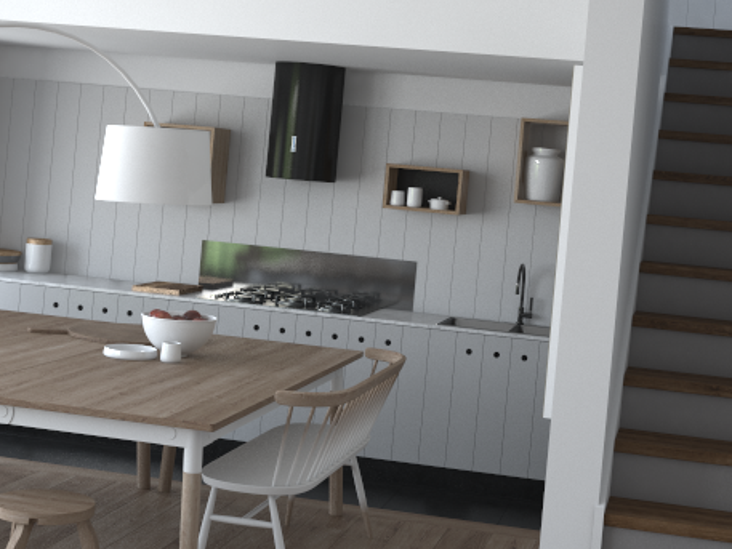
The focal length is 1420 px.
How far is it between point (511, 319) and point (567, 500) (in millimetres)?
3734

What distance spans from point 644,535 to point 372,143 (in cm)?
427

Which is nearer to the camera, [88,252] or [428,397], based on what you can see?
[428,397]

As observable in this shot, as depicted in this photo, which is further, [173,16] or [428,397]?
[428,397]

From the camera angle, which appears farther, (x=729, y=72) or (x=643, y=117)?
(x=729, y=72)

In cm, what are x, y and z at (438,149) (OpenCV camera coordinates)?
(43, -74, 835)

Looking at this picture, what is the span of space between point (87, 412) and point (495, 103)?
4.20m

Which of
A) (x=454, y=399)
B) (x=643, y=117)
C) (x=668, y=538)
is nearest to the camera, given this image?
(x=668, y=538)

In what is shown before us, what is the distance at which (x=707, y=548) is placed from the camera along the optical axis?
4522 millimetres

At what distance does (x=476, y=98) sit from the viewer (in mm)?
8277

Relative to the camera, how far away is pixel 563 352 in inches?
180

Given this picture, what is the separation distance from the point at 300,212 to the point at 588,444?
424 cm

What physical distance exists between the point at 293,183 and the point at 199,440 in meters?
4.04

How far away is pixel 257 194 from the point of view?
8609 mm

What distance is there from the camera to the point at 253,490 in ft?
16.5

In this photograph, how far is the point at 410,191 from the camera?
26.8ft

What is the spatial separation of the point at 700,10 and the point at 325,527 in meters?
3.70

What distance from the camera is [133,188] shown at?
5.36 metres

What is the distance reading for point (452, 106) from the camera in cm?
832

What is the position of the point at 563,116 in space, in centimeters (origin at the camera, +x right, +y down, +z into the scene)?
(115, -92, 817)

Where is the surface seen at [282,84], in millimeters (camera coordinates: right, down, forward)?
(-483, -1101, 8131)

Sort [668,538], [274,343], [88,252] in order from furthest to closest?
[88,252] > [274,343] > [668,538]

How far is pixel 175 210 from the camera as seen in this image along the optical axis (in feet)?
28.7
